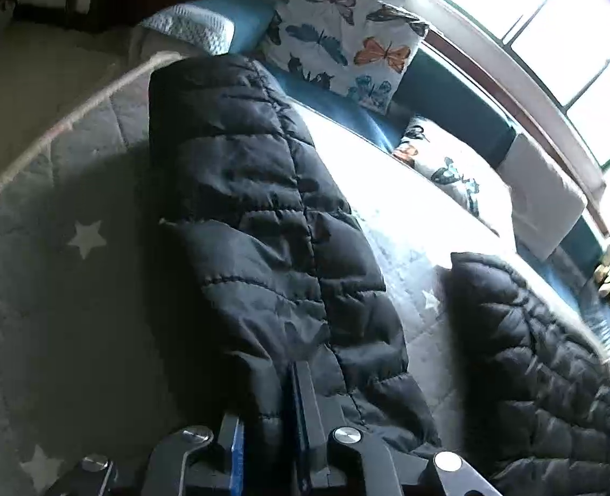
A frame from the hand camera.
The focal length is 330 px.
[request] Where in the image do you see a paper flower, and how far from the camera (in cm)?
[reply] Paper flower not visible
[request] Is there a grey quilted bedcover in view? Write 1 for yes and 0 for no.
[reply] 1
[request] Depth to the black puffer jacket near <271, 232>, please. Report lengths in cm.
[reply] About 14.8 centimeters
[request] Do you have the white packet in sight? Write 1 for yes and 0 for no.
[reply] 0
